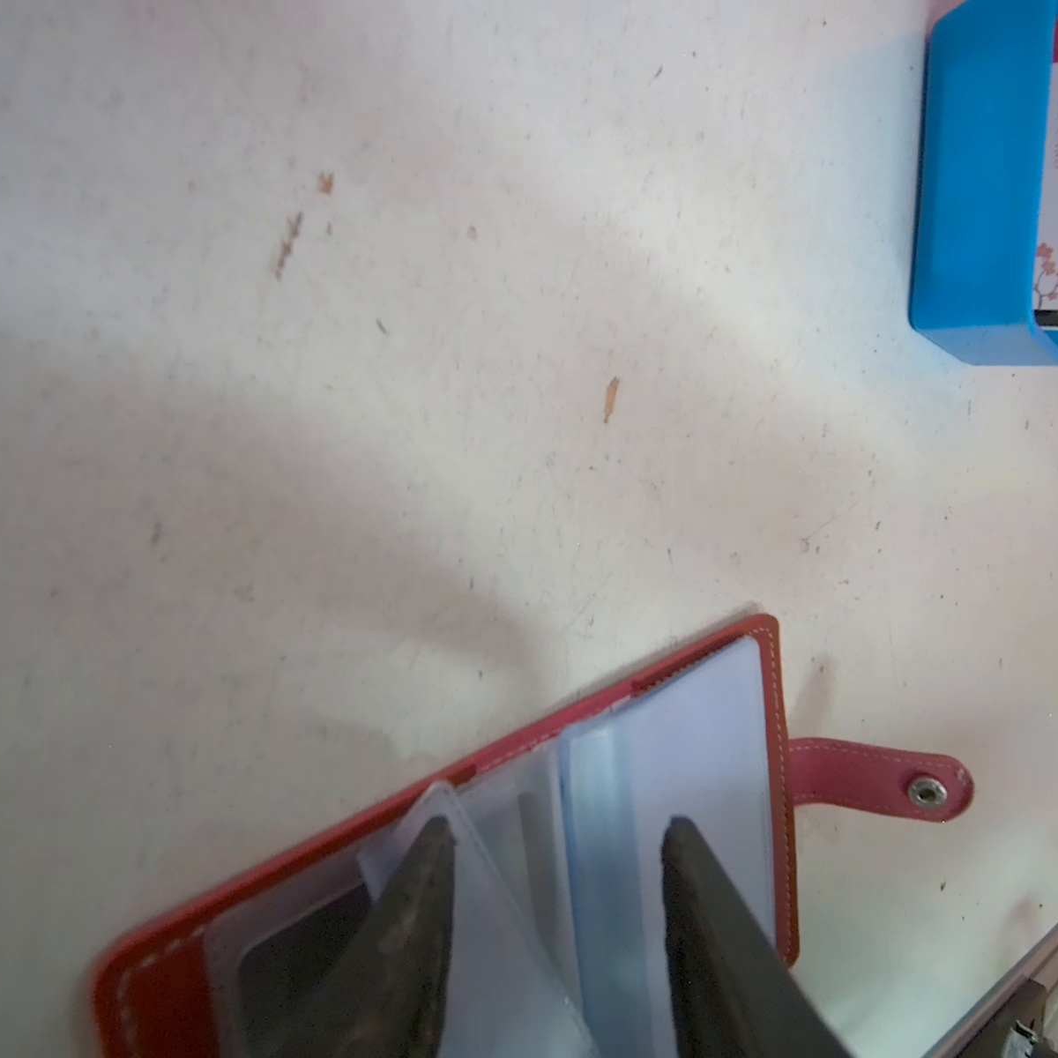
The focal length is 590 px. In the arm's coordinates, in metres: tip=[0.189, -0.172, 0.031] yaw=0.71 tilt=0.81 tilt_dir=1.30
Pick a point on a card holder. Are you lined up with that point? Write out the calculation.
Card holder: at (202, 982)
Going straight down, the gripper lands at: (472, 805)
Gap right in the picture ≈ -0.045 m
Gap up in the picture ≈ -0.009 m
Picture right, in the arm's axes = (cos(yaw), sin(yaw)) = (cos(0.71), sin(0.71)) = (0.758, 0.652)
Picture up, in the arm's axes = (-sin(yaw), cos(yaw)) = (-0.652, 0.758)
Move = gap right × picture right + gap up × picture up = -0.045 × (0.758, 0.652) + (-0.009) × (-0.652, 0.758) = (-0.028, -0.036) m
Target = tip + move = (0.189, -0.172) + (-0.028, -0.036) = (0.161, -0.208) m
Distance to move = √((-0.028)² + (-0.036)²) = 0.046 m
Lined up (within 0.02 m)? 0.046 ≥ 0.02, so no
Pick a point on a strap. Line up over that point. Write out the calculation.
Strap: at (860, 777)
Going straight down, the gripper lands at: (472, 805)
Gap right in the picture ≈ 0.121 m
Gap up in the picture ≈ -0.025 m, ignoring height (the point only appears above the landing spot because of the viewpoint)
Picture right, in the arm's axes = (cos(yaw), sin(yaw)) = (cos(0.71), sin(0.71)) = (0.758, 0.652)
Picture up, in the arm's axes = (-sin(yaw), cos(yaw)) = (-0.652, 0.758)
Move = gap right × picture right + gap up × picture up = 0.121 × (0.758, 0.652) + (-0.025) × (-0.652, 0.758) = (0.108, 0.060) m
Target = tip + move = (0.189, -0.172) + (0.108, 0.060) = (0.297, -0.112) m
Distance to move = √(0.108² + 0.060²) = 0.124 m
Lined up already (within 0.02 m)? 0.124 ≥ 0.02, so no
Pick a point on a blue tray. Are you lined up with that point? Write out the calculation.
Blue tray: at (989, 41)
Going straight down, the gripper lands at: (472, 805)
Gap right in the picture ≈ 0.202 m
Gap up in the picture ≈ 0.204 m
Picture right, in the arm's axes = (cos(yaw), sin(yaw)) = (cos(0.71), sin(0.71)) = (0.758, 0.652)
Picture up, in the arm's axes = (-sin(yaw), cos(yaw)) = (-0.652, 0.758)
Move = gap right × picture right + gap up × picture up = 0.202 × (0.758, 0.652) + 0.204 × (-0.652, 0.758) = (0.020, 0.286) m
Target = tip + move = (0.189, -0.172) + (0.020, 0.286) = (0.209, 0.114) m
Distance to move = √(0.020² + 0.286²) = 0.287 m
Lined up (within 0.02 m)? 0.287 ≥ 0.02, so no
